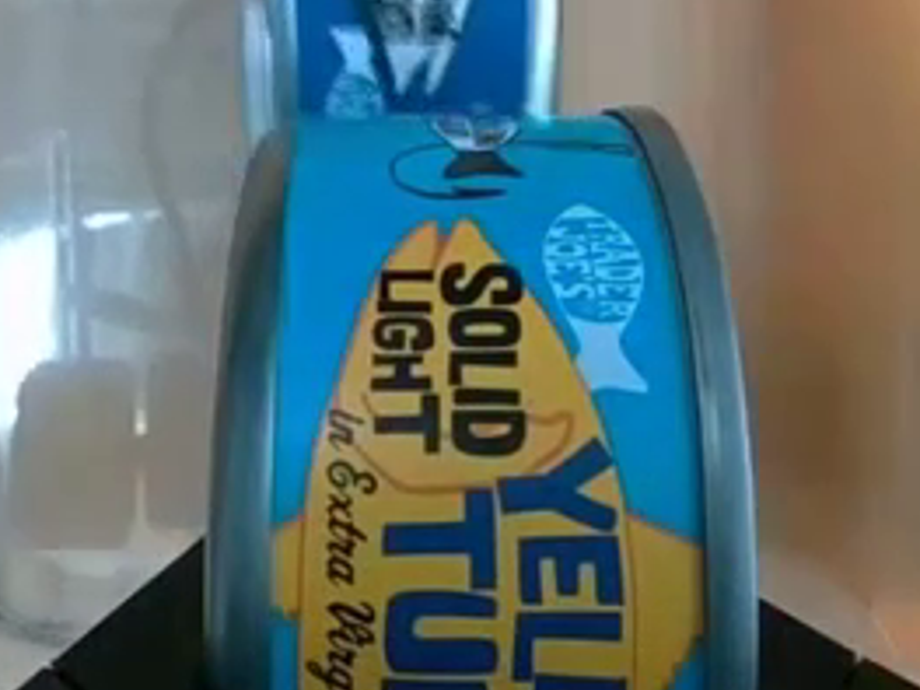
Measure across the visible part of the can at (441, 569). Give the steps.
True size ≈ 3.4 cm
Opposite edges: (211, 569), (753, 569)
Size in the image = 753 − 211 = 542 px
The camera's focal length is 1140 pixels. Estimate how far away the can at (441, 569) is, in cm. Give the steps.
Distance = focal length × true size / size in the image = 1140 × 3.4 / 542 = 7.2 cm
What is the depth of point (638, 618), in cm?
6.9
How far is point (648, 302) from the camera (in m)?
0.075
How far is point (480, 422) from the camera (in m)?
0.072
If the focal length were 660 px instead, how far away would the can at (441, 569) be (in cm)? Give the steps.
Distance = focal length × true size / size in the image = 660 × 3.4 / 542 = 4.1 cm
